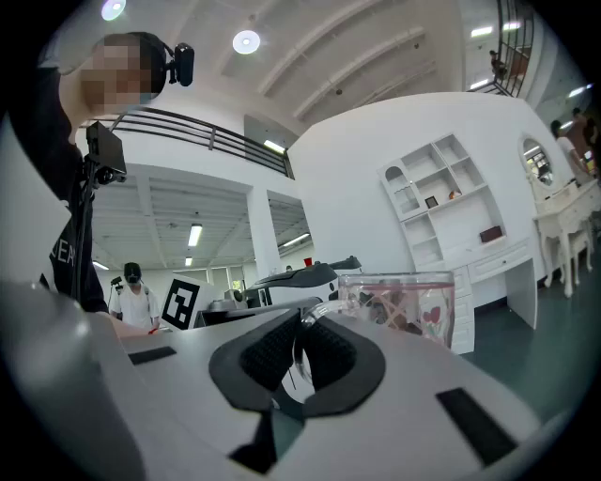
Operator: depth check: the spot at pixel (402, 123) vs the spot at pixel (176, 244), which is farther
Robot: The spot at pixel (176, 244)
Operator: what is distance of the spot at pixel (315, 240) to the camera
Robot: 2.4 m
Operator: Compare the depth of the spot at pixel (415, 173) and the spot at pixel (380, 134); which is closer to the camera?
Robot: The spot at pixel (415, 173)
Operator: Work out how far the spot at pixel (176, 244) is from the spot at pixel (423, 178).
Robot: 5.4 m
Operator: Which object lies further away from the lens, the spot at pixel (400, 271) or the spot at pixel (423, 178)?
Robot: The spot at pixel (400, 271)
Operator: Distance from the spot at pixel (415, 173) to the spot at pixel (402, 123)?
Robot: 0.8 m
